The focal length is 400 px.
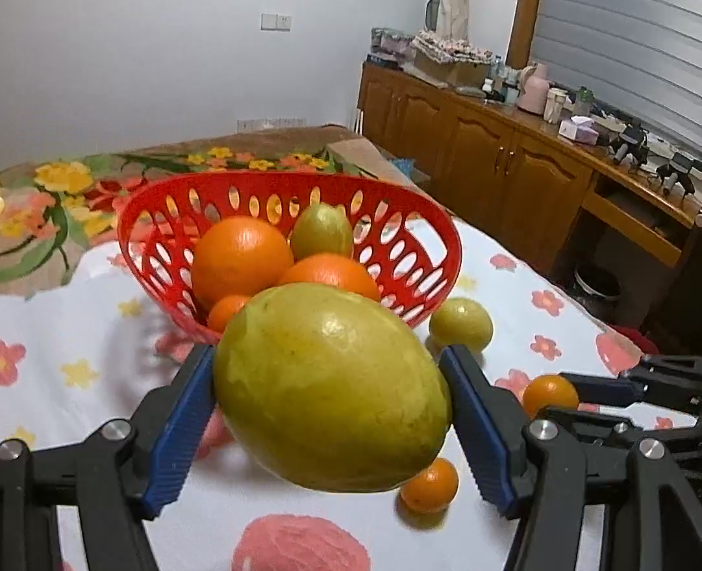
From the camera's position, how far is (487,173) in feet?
5.241

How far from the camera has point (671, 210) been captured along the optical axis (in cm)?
95.4

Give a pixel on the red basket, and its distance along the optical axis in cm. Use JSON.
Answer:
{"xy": [402, 217], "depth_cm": 34.8}

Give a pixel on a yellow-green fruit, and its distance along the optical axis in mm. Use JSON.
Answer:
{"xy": [331, 386], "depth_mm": 92}

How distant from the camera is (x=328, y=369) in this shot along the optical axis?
93 millimetres

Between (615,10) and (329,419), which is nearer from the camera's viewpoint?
(329,419)

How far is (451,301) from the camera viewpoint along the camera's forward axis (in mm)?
327

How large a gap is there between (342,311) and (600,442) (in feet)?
0.521

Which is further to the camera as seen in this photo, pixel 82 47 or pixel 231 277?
pixel 82 47

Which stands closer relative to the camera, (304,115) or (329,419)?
(329,419)

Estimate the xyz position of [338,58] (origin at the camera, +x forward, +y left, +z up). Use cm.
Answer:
(204.5, 6.2, 130.6)

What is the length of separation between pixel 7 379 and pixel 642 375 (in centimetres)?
44.5

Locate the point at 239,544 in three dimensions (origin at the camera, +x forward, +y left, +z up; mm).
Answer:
(186, 60, -149)

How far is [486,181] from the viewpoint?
5.299 ft

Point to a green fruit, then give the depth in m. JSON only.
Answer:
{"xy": [321, 230], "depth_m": 0.325}

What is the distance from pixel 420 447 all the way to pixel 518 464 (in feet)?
0.095

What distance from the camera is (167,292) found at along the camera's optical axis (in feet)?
0.869

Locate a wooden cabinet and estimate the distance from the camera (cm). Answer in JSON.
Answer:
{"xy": [500, 165], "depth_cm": 152.7}

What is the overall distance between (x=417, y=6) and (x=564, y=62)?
1.046 m

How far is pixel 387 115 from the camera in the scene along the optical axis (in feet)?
6.818

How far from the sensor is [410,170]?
6.376ft
